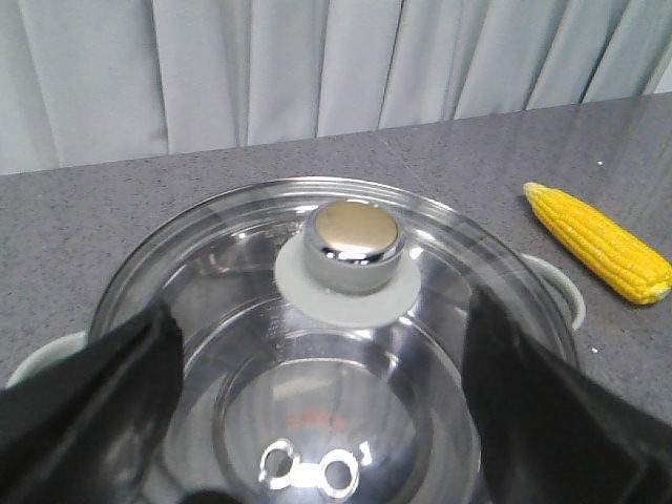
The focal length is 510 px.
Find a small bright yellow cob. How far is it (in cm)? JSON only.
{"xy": [620, 257], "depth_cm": 47.9}
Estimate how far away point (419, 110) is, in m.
0.733
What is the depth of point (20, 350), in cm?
38.9
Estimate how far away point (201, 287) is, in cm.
29.7
